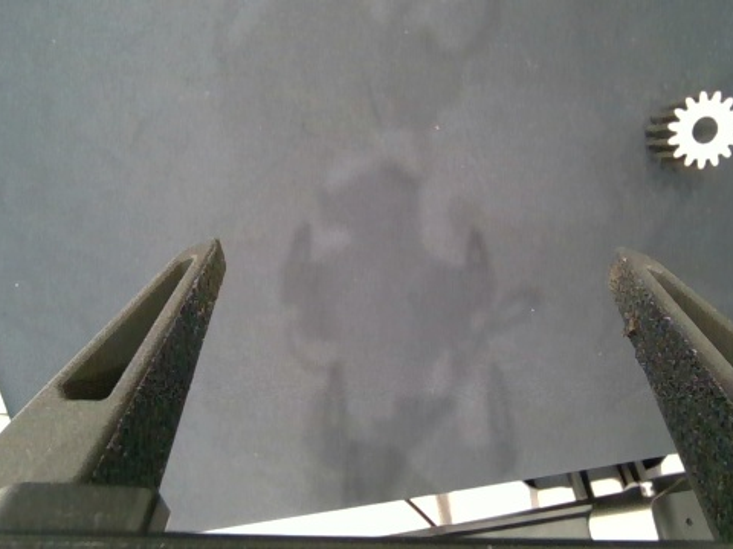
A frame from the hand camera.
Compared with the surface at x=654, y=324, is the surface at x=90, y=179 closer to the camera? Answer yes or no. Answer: No
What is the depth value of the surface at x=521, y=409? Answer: 34.2 cm
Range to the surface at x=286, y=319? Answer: 33.1 cm
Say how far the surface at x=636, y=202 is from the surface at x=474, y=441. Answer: 19.3 cm
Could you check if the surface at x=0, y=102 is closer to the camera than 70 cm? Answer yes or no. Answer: Yes
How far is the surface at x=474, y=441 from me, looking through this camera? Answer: 34.8 cm
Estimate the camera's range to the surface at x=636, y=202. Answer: 30.9 cm
